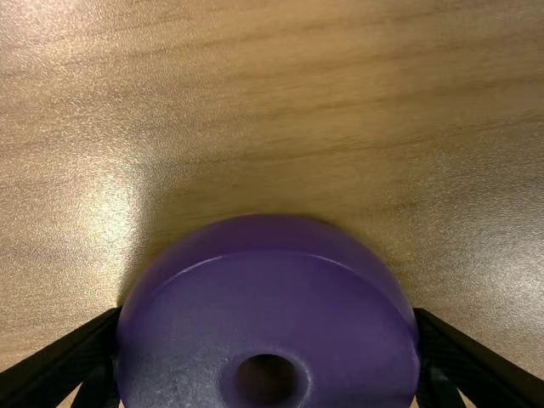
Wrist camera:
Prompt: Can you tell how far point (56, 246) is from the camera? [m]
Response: 0.090 m.

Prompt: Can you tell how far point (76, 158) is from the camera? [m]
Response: 0.083 m.

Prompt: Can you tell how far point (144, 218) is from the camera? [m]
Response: 0.088 m.

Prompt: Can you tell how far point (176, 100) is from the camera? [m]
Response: 0.079 m.

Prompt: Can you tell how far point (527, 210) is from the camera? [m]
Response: 0.089 m.

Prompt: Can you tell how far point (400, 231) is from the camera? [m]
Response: 0.090 m.

